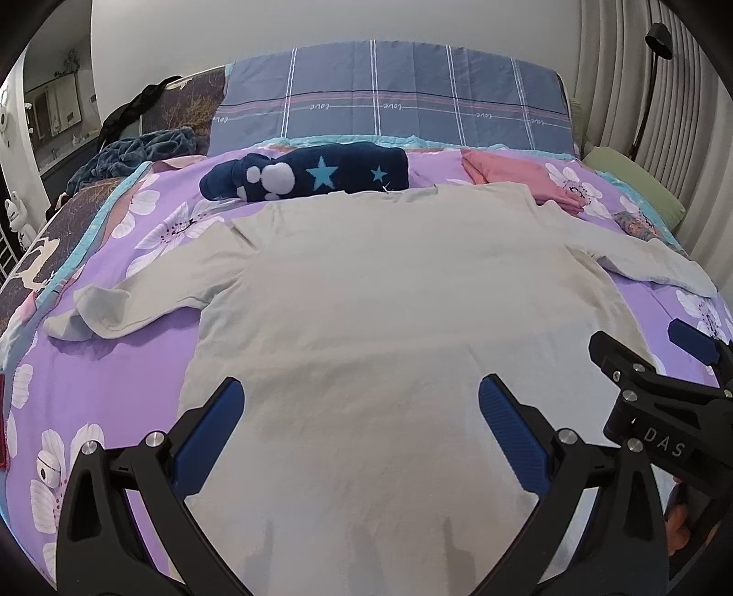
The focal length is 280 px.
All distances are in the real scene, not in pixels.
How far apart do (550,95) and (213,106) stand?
1.462 metres

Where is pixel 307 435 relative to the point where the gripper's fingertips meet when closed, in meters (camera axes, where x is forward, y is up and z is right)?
(0.048, -0.062, -0.039)

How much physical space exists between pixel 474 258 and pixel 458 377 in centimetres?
15.0

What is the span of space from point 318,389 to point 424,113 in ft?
3.296

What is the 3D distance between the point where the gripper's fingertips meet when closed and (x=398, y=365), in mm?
91

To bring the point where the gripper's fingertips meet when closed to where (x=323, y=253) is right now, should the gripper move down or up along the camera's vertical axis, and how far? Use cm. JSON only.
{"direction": "up", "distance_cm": 8.5}

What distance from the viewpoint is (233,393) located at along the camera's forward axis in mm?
97

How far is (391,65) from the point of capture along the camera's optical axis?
31.48 inches

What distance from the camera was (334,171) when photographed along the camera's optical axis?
17.62 inches

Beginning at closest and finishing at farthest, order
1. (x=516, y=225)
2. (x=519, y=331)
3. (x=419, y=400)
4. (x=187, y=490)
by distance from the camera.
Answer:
1. (x=187, y=490)
2. (x=419, y=400)
3. (x=519, y=331)
4. (x=516, y=225)

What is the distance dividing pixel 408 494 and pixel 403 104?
1.073 meters

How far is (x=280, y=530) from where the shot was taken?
131 millimetres

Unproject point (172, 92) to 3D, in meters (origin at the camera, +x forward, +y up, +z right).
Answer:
(0.780, 0.912, -0.854)

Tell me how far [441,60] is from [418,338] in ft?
3.822

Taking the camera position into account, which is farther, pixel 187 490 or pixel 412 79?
pixel 412 79

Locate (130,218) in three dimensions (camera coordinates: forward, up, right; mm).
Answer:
(467, 183, -540)

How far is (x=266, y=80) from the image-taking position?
0.794m

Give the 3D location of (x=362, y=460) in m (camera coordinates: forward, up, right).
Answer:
(0.167, -0.109, -0.001)

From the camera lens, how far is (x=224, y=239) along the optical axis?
33.9 centimetres

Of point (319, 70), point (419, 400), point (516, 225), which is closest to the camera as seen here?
point (419, 400)

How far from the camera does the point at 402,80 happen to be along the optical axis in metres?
0.816

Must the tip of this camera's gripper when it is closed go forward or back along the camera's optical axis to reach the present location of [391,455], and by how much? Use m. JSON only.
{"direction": "forward", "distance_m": 0.038}

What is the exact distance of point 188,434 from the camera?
0.218ft

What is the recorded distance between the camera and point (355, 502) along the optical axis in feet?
0.479

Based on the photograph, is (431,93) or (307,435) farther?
(431,93)

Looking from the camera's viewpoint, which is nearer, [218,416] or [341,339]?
[218,416]

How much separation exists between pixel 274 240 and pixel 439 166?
1.554 feet
